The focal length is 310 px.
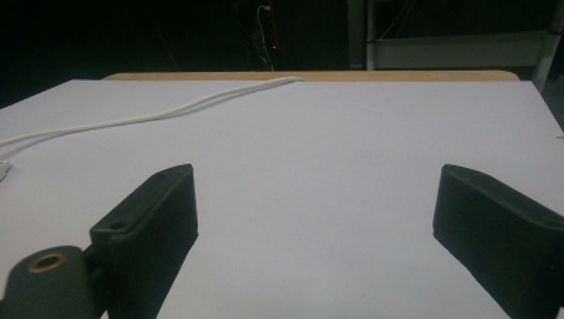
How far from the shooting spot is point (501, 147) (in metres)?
0.251

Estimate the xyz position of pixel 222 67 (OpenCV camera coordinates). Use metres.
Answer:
(-0.340, -0.528, 1.751)

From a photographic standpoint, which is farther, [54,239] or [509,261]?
[54,239]

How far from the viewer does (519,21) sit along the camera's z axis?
59.60 inches

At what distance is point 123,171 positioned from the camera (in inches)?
11.81

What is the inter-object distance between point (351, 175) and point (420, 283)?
10.2 centimetres

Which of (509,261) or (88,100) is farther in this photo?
(88,100)

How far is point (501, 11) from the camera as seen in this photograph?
1532mm

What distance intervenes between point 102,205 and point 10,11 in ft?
3.451

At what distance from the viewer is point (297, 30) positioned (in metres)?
1.819

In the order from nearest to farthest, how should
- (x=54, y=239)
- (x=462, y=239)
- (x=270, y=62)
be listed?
(x=462, y=239)
(x=54, y=239)
(x=270, y=62)

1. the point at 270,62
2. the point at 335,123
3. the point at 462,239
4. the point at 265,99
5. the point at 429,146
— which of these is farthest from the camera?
the point at 270,62

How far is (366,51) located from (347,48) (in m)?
0.105

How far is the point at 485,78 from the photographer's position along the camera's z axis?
1.338ft

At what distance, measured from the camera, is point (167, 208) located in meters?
0.075

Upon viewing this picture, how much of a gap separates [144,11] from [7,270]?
4.920 ft

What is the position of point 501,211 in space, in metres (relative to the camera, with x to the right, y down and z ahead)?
(0.053, 0.013, 0.074)

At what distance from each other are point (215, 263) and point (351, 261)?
0.083 m

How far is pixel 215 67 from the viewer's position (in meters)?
1.738

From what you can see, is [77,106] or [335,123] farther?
[77,106]

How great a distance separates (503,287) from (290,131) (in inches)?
10.16

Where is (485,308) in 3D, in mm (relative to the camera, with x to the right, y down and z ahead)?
(98, 72, 147)

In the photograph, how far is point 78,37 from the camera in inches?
45.83
